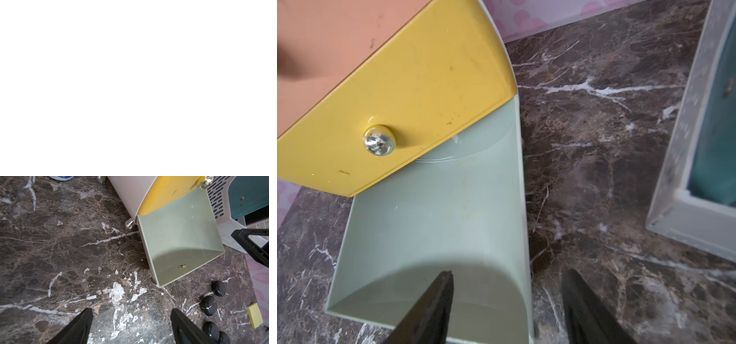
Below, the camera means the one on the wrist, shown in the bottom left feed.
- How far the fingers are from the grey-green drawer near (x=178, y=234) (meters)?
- Right now, the grey-green drawer near (x=178, y=234) is 0.217 meters from the gripper tips.
